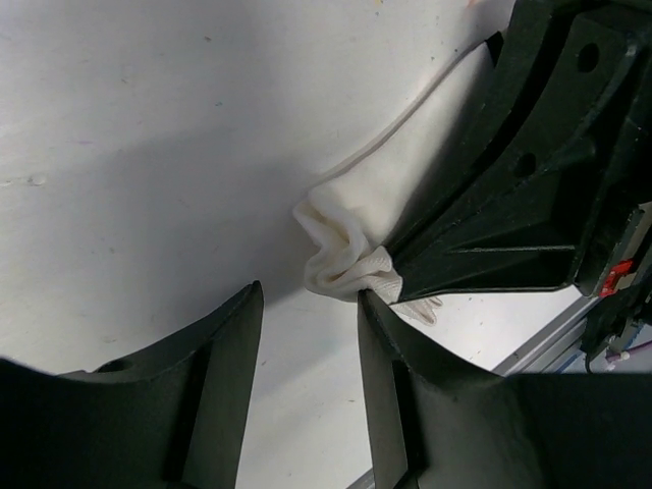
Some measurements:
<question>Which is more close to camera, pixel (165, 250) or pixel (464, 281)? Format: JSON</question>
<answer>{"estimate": "pixel (165, 250)"}</answer>
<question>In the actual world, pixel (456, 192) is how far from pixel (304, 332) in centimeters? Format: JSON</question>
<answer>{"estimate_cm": 8.7}</answer>
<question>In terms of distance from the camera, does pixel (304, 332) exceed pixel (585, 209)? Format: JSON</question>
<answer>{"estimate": true}</answer>
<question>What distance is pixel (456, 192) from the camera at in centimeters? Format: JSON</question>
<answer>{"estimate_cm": 15.1}</answer>
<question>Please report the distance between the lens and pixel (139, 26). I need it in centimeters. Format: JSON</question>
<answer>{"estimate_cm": 10.0}</answer>
